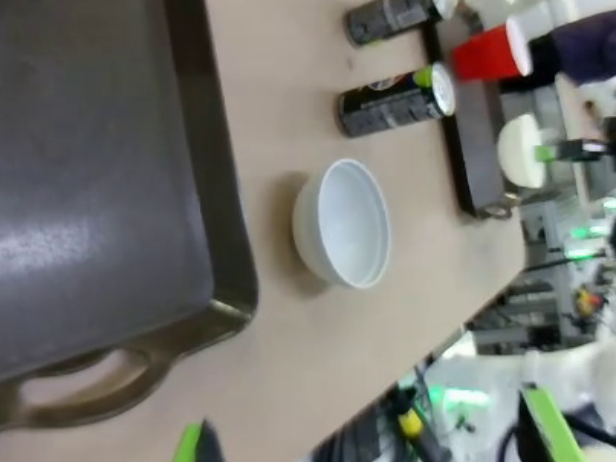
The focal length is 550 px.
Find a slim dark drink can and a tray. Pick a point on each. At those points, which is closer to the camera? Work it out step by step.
Slim dark drink can: at (419, 95), depth ≈ 51.4 cm
Tray: at (52, 224), depth ≈ 28.3 cm
Depths: 28.3 < 51.4
Closer: tray
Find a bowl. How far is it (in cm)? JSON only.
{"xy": [341, 228], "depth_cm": 51.7}
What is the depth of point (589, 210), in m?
2.456
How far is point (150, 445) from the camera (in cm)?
31.0
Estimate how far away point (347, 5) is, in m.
0.633
